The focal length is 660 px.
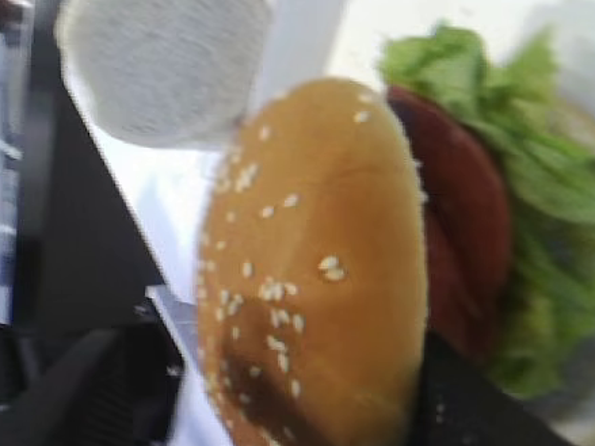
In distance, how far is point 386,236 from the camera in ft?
0.309

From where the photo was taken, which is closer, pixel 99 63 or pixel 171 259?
pixel 99 63

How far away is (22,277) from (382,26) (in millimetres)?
832

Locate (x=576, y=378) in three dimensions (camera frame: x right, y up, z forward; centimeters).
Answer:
(5.8, -3.2, 14.3)

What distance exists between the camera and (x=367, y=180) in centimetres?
9.6

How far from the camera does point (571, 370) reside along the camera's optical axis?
0.470ft

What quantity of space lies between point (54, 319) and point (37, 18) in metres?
0.403

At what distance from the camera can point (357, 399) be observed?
0.308ft

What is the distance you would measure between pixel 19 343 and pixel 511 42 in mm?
392

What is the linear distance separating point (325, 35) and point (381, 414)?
7.08 inches

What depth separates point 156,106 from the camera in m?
0.277

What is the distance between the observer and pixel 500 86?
0.456ft

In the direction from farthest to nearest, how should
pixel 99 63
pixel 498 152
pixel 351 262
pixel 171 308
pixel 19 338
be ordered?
pixel 171 308, pixel 19 338, pixel 99 63, pixel 498 152, pixel 351 262

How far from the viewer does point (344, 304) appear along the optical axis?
0.304 ft

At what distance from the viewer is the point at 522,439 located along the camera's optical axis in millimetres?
83

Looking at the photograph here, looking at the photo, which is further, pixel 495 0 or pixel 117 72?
pixel 117 72

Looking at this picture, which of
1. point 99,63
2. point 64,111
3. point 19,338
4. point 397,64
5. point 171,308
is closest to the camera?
point 397,64

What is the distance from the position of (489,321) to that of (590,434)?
3.8 cm

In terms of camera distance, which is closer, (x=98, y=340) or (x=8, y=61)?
(x=98, y=340)

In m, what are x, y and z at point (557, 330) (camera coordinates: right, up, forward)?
(0.051, -0.021, 0.133)

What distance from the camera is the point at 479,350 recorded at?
0.134 meters

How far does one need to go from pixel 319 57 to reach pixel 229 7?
47 mm

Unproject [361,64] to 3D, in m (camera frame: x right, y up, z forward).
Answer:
(0.022, 0.056, 0.233)
